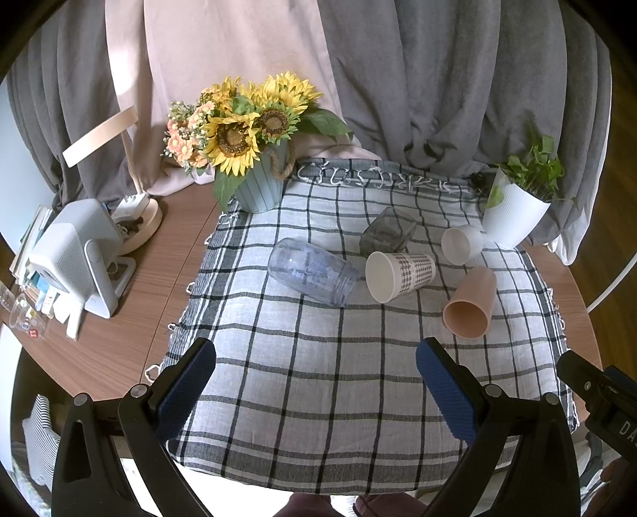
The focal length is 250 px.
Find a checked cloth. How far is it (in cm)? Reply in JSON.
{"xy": [315, 399], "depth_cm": 27.7}
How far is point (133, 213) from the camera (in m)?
0.447
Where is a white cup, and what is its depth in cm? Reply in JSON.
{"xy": [463, 243], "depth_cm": 37.3}
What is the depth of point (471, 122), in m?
0.357
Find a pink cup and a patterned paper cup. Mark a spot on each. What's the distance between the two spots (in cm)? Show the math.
Pink cup: at (467, 313), depth ≈ 33.2 cm
Patterned paper cup: at (392, 275), depth ≈ 31.1 cm
Gap across the image ≈ 15.5 cm
Depth gap = 33.2 - 31.1 = 2.1 cm
Straight-line distance = √(gap across the image² + depth gap²) = √(15.5² + 2.1²) = 15.6 cm
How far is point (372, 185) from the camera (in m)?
0.551
